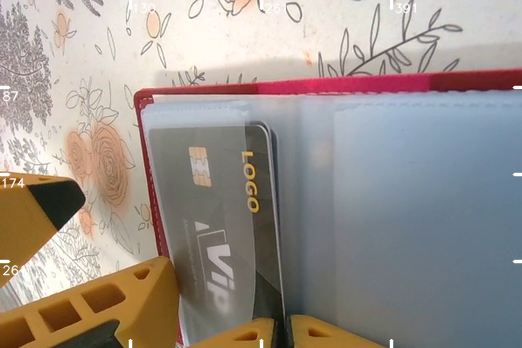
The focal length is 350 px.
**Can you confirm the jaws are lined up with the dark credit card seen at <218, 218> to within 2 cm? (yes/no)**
no

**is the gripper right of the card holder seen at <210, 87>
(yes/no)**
yes

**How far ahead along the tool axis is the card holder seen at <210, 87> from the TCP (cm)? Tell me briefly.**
4.4 cm ahead.

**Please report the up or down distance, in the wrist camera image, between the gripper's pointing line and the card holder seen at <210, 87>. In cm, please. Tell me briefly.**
Looks like 5.9 cm up.

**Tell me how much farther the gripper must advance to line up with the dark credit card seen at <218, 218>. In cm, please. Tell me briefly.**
Looks like 2.1 cm.

